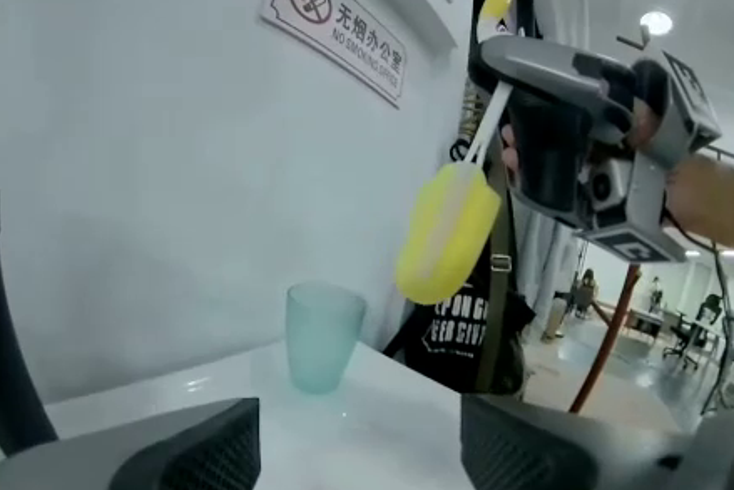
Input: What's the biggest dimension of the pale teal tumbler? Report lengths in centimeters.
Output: 11.1
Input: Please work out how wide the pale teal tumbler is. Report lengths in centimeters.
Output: 6.5
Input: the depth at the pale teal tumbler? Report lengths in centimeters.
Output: 20.8
